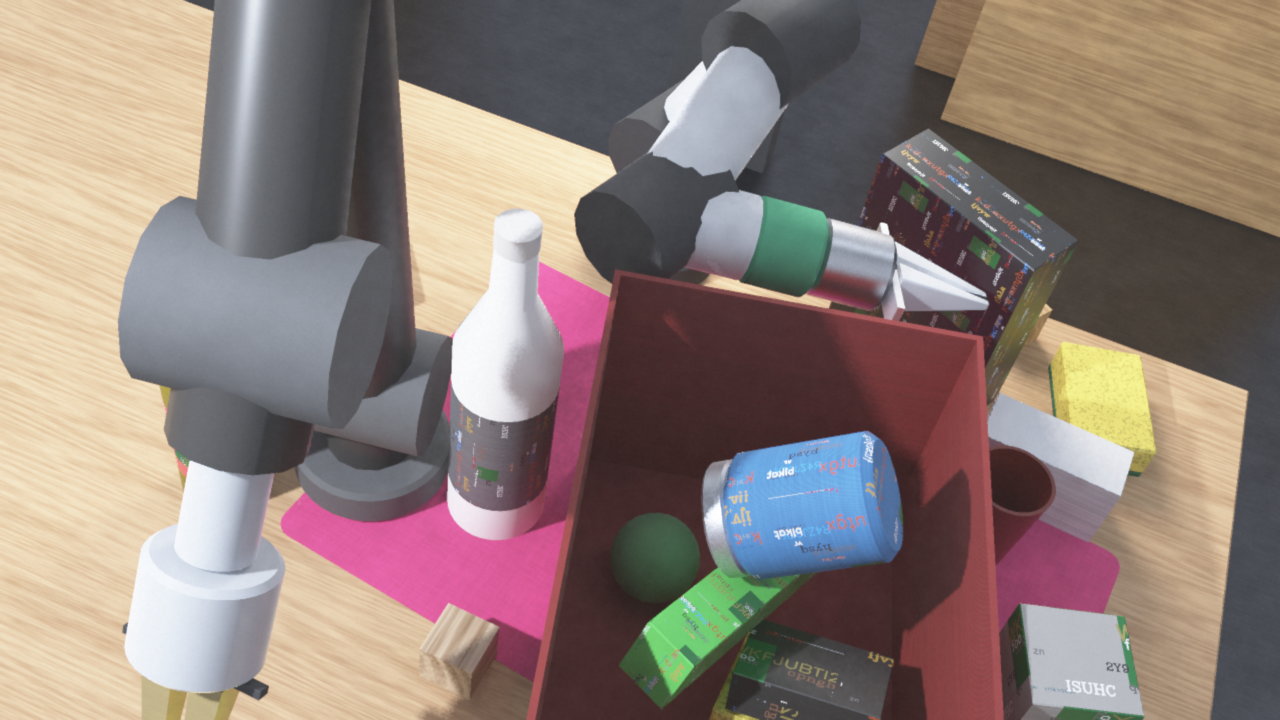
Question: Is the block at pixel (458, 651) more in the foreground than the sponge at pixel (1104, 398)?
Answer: Yes

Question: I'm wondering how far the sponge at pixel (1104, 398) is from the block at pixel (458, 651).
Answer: 23.7 inches

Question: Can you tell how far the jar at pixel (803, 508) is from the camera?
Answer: 31.5 inches

